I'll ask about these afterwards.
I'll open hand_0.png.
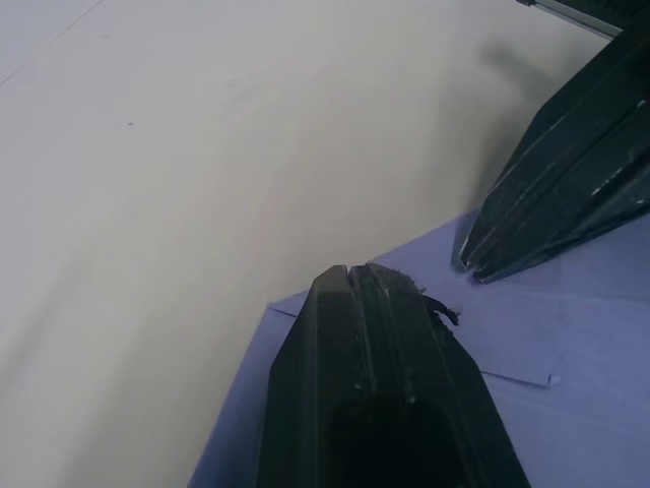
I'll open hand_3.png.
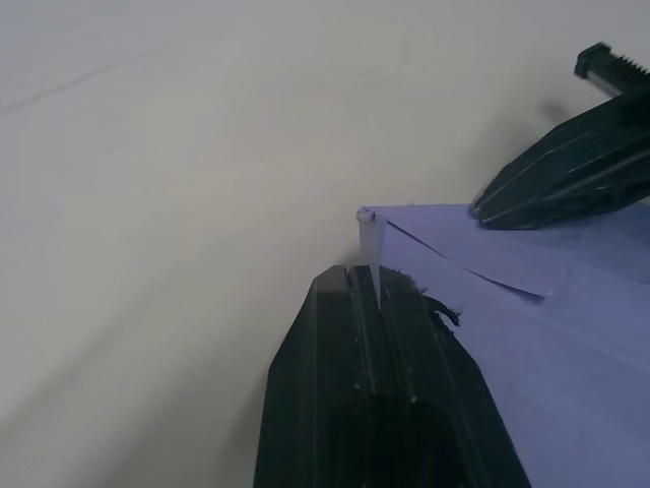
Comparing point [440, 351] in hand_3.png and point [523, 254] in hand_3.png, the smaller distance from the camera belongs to point [440, 351] in hand_3.png.
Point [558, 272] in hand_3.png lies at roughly 11 cm from the camera.
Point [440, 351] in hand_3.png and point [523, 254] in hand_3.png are 7 cm apart.
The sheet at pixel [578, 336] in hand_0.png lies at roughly 9 cm from the camera.
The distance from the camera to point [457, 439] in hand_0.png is 5 cm.
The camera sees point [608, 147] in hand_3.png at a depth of 11 cm.
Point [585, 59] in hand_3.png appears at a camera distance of 15 cm.
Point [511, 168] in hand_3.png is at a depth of 12 cm.
